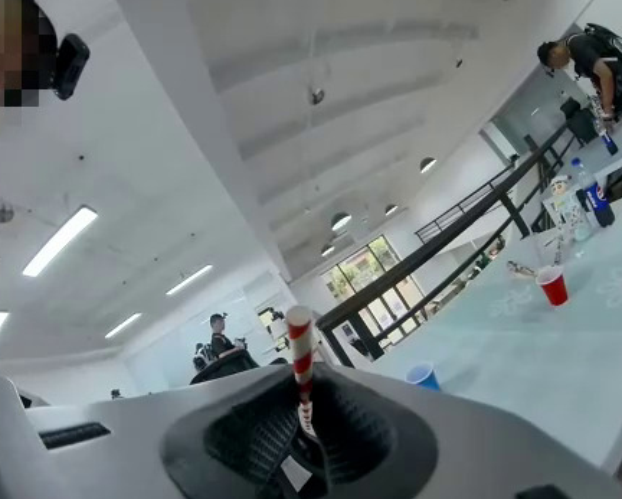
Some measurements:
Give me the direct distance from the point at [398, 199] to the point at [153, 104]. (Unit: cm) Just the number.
660
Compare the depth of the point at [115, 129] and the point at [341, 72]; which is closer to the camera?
point at [115, 129]
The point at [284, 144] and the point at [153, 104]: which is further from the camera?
point at [284, 144]
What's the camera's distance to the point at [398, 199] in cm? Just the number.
664
